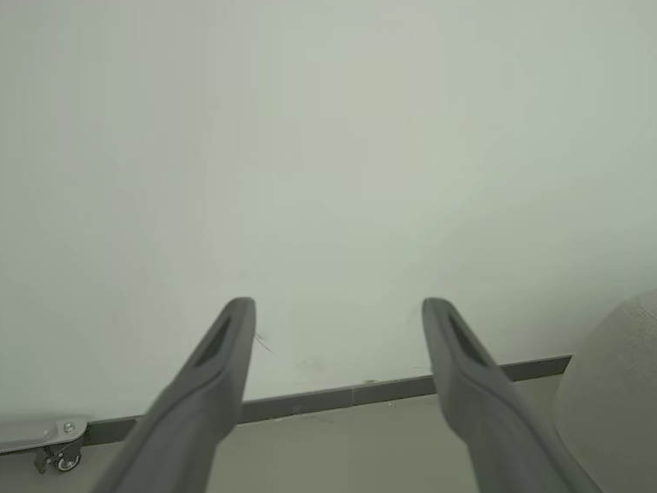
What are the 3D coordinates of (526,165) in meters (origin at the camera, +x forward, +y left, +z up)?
(0.676, -0.319, 0.131)

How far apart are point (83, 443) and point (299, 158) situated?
0.614m

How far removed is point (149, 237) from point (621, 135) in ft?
2.499

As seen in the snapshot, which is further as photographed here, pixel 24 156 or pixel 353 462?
pixel 353 462

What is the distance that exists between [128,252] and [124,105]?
7.85 inches

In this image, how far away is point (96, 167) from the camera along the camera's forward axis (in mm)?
569

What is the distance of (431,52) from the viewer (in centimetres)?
58.4

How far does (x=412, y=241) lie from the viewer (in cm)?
69.8

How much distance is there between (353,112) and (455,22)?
0.579 ft

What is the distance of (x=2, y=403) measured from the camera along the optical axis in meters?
0.667

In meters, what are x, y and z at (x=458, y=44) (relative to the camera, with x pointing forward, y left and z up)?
(0.584, -0.177, 0.274)

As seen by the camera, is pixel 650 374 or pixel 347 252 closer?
pixel 650 374

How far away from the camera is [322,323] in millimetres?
729

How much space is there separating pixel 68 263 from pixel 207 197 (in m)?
0.219

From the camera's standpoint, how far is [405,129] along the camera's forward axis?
0.621 meters

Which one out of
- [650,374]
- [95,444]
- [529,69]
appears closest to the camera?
[650,374]

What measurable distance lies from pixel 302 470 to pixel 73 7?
716 millimetres

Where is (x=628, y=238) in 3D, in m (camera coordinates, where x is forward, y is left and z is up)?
(0.775, -0.574, 0.017)

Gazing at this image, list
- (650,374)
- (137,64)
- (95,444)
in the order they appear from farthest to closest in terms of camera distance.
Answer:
(95,444), (137,64), (650,374)

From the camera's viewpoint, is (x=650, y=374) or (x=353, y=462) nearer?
(x=650, y=374)

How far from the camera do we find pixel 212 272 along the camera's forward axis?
2.148 ft

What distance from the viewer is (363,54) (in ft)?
1.874

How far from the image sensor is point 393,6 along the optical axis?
553 millimetres
